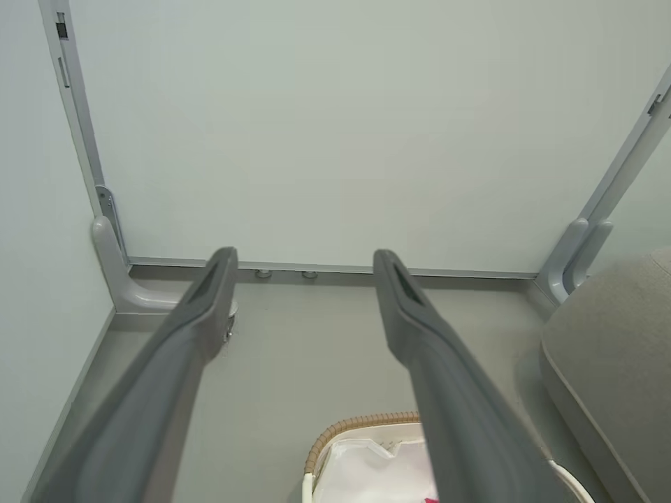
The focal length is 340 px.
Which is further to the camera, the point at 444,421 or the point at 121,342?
the point at 121,342

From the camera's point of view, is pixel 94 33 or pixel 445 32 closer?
pixel 94 33

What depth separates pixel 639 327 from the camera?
0.476 m

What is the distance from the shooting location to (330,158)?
604mm

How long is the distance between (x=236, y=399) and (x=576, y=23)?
2.674 ft

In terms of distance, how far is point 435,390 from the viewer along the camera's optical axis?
71 millimetres

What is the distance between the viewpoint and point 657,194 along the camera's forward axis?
0.781m

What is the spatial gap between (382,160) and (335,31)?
8.91 inches

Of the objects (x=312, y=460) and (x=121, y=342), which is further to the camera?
(x=121, y=342)

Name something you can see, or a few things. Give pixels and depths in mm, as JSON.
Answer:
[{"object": "grey seat", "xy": [644, 349], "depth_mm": 465}]

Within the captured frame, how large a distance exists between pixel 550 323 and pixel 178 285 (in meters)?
0.727

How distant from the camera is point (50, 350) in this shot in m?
0.374

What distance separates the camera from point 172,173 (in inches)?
22.31

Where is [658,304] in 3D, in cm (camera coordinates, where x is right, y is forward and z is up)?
(41.6, 46.7, -6.8)

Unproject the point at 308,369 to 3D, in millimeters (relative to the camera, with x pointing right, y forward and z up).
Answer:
(-49, 636, -218)

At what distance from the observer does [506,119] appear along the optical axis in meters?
0.619

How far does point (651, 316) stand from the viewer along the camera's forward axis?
46.9cm

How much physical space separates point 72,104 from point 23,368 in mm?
323
